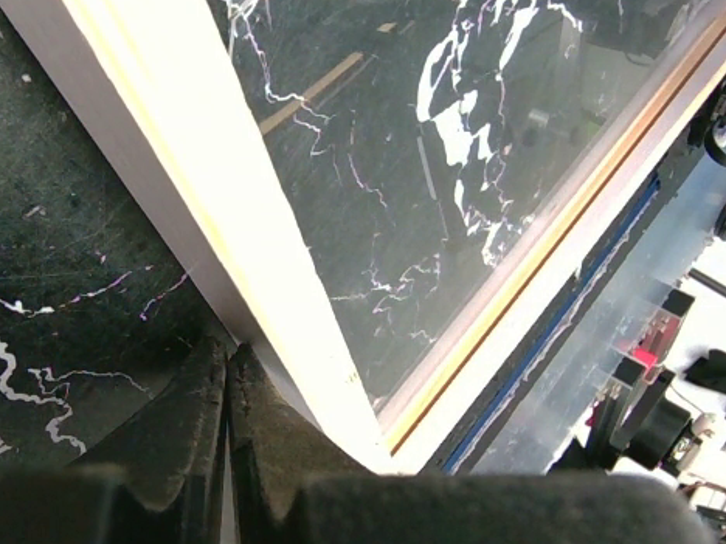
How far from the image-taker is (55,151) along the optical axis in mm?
90

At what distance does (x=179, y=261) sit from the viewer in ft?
0.404

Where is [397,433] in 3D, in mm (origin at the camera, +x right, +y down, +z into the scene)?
(12, 59, 254)

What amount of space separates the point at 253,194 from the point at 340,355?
6.4 cm

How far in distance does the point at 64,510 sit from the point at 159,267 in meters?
0.094

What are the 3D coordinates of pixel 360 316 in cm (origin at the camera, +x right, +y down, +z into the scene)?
(-0.1, 1.3, 20.1)

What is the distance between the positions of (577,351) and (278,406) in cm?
48.0

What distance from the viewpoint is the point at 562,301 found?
411 mm

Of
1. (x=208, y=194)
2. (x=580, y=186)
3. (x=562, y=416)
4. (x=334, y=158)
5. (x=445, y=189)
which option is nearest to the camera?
(x=208, y=194)

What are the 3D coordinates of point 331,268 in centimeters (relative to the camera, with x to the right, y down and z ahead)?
(-0.9, -0.1, 17.2)

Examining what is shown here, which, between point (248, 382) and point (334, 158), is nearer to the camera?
point (248, 382)

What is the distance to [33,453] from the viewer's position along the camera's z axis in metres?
0.116

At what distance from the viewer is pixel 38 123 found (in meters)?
0.086

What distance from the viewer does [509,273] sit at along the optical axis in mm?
286

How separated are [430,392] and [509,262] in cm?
6.3

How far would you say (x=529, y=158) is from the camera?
9.77 inches

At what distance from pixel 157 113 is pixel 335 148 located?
0.062 m

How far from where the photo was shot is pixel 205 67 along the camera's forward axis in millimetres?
95

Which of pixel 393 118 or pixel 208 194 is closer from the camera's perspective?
pixel 208 194

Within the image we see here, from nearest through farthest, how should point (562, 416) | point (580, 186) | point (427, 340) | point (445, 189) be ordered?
point (445, 189) < point (427, 340) < point (580, 186) < point (562, 416)

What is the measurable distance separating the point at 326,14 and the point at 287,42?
1.0 centimetres

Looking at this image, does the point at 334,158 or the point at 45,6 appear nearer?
the point at 45,6

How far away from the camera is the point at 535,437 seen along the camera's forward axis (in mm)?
619
